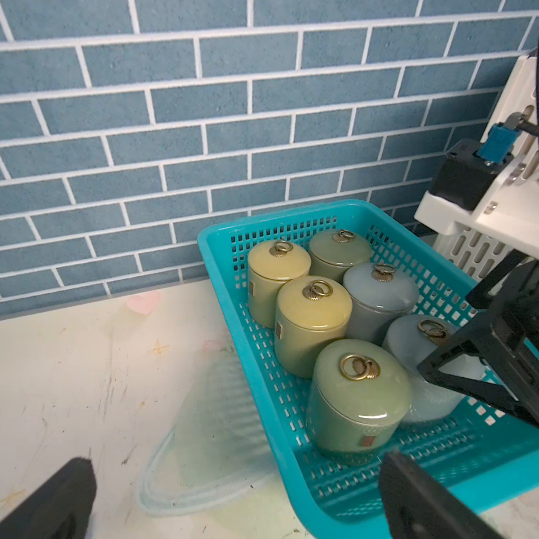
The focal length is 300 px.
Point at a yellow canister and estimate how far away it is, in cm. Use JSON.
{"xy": [280, 261], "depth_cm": 37.2}
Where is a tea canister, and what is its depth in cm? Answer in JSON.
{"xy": [313, 302], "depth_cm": 31.8}
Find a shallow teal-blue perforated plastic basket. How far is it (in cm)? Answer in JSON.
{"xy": [520, 455], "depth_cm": 20.4}
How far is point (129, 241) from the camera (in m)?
0.470
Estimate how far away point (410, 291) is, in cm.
32.9
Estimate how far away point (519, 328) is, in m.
0.169
